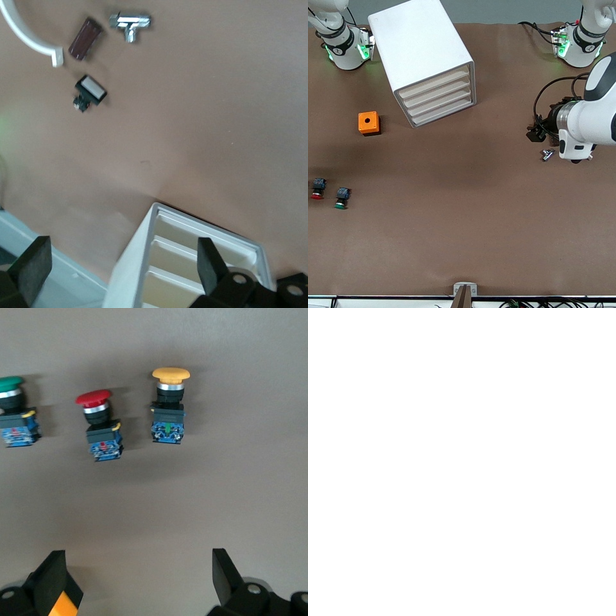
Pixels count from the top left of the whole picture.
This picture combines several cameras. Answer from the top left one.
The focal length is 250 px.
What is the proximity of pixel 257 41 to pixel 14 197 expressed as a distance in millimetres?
697

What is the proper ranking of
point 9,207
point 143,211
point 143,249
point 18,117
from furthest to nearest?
point 9,207
point 143,211
point 18,117
point 143,249

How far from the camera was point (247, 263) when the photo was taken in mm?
588

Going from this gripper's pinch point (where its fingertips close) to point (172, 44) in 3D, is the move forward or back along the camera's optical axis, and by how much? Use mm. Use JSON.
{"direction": "forward", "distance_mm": 214}

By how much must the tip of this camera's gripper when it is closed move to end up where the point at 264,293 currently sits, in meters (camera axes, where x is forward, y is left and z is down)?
(-0.058, -0.066, -0.006)

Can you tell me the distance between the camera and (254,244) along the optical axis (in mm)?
591

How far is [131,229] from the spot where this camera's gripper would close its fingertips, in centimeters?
51.9

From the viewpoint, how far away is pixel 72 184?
0.606m

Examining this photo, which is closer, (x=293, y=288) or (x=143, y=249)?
(x=293, y=288)

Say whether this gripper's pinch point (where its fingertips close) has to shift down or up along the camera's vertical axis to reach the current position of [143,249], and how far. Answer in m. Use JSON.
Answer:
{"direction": "down", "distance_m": 0.118}

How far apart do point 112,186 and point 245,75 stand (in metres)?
0.366

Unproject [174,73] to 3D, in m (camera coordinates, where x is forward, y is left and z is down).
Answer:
(0.402, -0.032, -0.129)

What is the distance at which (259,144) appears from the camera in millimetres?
447

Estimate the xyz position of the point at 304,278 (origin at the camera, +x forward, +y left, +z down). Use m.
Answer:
(0.622, -0.367, 0.304)

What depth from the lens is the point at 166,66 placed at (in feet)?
1.305

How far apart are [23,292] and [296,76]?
1.357 feet

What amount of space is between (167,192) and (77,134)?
233 mm

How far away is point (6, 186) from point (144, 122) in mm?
467

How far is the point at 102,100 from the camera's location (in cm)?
45.5

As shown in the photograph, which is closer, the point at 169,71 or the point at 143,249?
the point at 169,71

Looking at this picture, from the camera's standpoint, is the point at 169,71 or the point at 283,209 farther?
the point at 283,209

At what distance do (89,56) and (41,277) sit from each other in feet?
1.199

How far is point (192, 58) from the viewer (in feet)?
1.260

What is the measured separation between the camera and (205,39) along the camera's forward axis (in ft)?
1.198

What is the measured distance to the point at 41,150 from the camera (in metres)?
0.560

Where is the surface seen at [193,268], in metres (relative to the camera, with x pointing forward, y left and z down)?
(0.537, -0.085, 0.247)

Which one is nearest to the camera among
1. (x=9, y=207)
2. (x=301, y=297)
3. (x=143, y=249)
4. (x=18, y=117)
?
(x=301, y=297)
